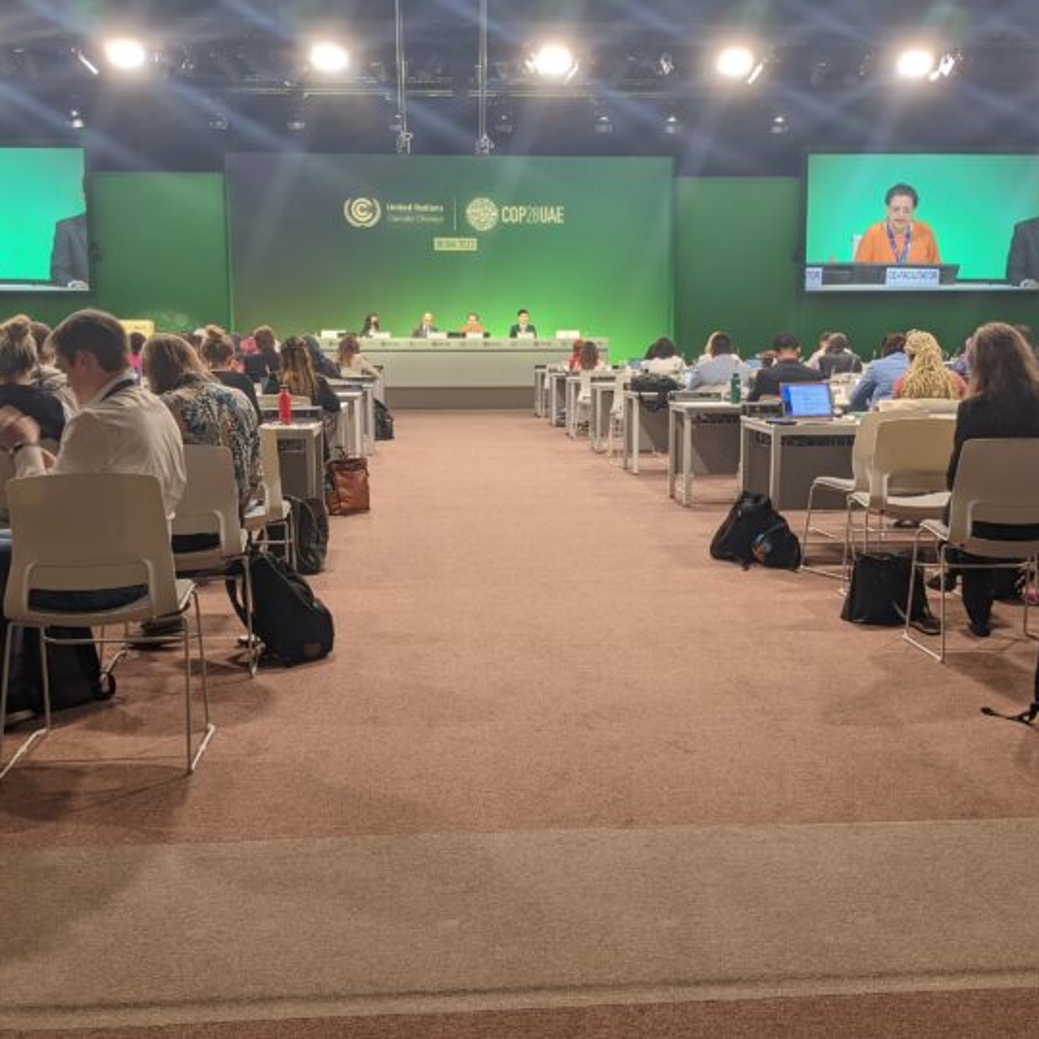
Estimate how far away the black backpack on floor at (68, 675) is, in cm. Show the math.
Edges: (8, 679), (114, 679)
Physical span ≈ 34.8 cm
Apparent span = 114 - 8 = 106 px
Focal length ≈ 1360 px
Distance = focal length * physical span / apparent span = 1360 * 34.8 / 106 = 446.5 cm
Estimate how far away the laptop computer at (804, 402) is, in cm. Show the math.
Edges: (781, 400), (832, 400)
Physical span ≈ 29.7 cm
Apparent span = 832 - 781 = 51 px
Distance = focal length * physical span / apparent span = 1360 * 29.7 / 51 = 792.0 cm
